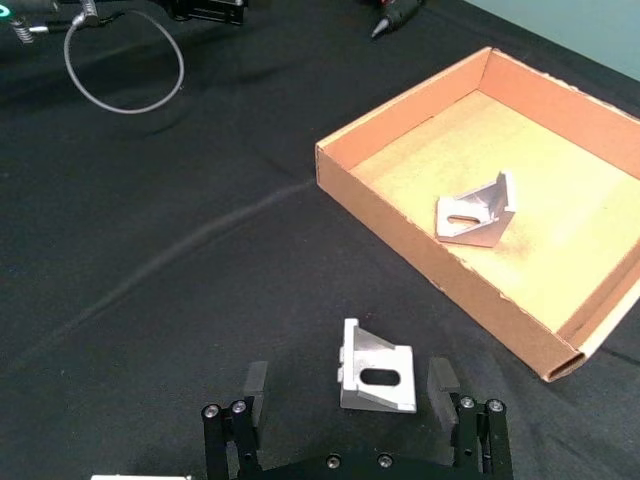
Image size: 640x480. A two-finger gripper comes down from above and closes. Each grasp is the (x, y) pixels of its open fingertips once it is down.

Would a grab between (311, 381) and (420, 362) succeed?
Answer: Yes

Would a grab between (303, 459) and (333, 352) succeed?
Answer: No

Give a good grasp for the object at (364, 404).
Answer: [[319, 370], [382, 374]]

